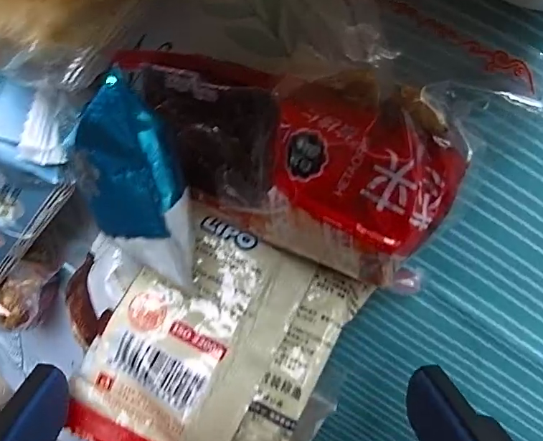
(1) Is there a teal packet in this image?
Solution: yes
